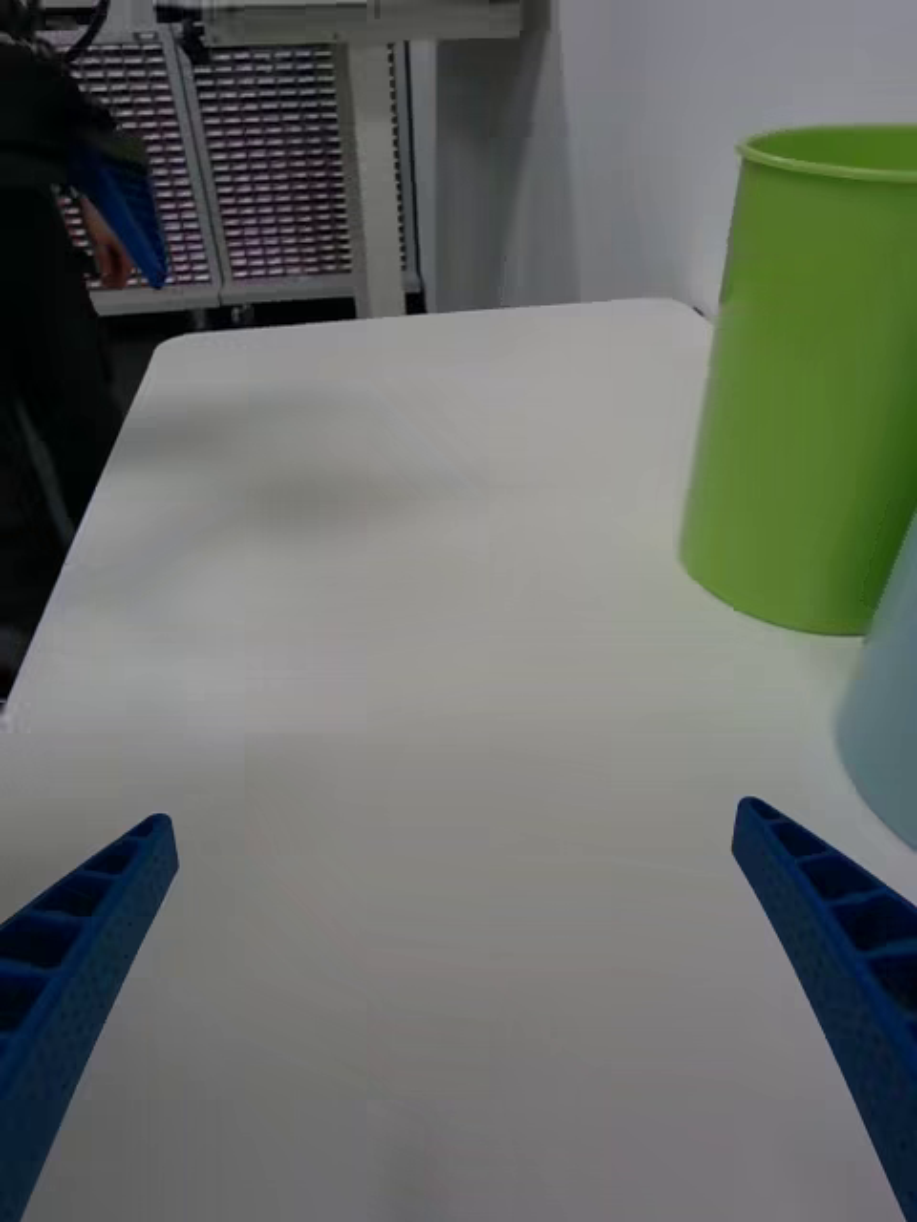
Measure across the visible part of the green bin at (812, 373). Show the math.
True size ≈ 26.7 cm
Opposite edges: (782, 627), (859, 126)
Size in the image = √((859 − 782)² + (627 − 126)²) = 507 px
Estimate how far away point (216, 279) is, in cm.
333.0
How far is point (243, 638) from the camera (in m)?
0.425
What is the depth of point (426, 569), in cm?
47.2
